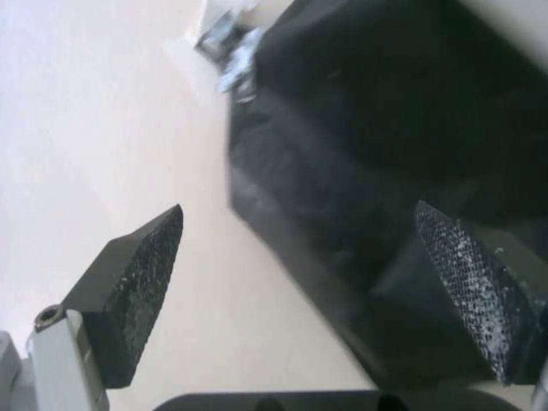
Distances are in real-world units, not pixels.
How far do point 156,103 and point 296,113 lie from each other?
232mm

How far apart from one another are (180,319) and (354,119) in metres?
0.43

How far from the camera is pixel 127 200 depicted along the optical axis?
48.4cm

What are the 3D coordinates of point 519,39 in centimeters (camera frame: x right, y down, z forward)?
(18.6, -9.5, 20.8)

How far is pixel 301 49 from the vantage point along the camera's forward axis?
0.861ft

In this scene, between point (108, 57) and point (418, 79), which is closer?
point (418, 79)

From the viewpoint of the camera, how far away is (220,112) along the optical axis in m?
0.37

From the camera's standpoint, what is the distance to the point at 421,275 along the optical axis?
0.808 ft

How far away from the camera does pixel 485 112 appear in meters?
0.22

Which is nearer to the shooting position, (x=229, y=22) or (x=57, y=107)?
(x=229, y=22)

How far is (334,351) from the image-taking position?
42.7cm

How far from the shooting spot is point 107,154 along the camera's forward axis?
466 millimetres

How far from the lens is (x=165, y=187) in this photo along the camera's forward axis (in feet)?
1.47

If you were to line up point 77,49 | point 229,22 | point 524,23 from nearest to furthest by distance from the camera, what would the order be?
point 524,23 < point 229,22 < point 77,49

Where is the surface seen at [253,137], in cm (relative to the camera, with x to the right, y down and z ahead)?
(-2.4, -5.8, 31.4)

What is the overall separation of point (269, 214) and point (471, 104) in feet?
0.71

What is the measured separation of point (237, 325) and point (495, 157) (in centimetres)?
40.0

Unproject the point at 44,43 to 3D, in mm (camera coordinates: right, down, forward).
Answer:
(-363, -192, 433)

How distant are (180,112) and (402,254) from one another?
318mm

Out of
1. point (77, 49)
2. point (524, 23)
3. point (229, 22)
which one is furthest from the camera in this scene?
point (77, 49)

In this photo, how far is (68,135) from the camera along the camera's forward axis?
1.584 feet

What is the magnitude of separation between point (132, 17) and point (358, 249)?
1.194 feet

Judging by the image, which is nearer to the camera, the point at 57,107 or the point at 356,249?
the point at 356,249
